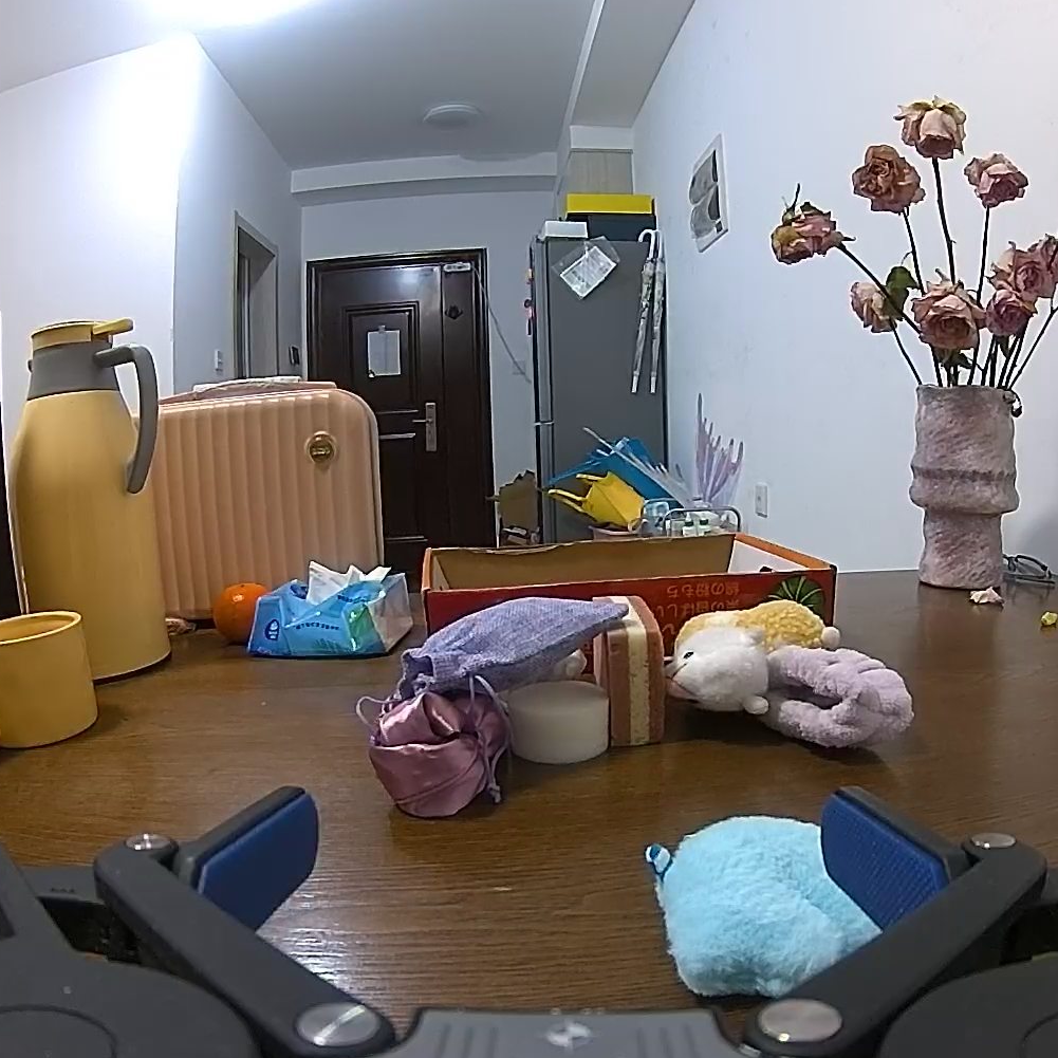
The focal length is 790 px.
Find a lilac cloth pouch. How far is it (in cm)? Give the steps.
Pixel: (508, 645)
Endpoints: (494, 605), (521, 685)
Size in pixels = sqrt((521 - 494)**2 + (685 - 605)**2) = 84 px
Actual size ~ 4.6 cm
Distance = focal length * actual size / size in pixels = 790 * 4.6 / 84 = 43.3 cm
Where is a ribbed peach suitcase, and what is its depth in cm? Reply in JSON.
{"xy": [267, 478], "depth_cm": 76.1}
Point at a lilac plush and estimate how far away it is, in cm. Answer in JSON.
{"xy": [842, 698], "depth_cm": 42.4}
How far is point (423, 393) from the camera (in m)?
4.981
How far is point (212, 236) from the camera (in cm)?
302.2
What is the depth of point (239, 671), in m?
0.630
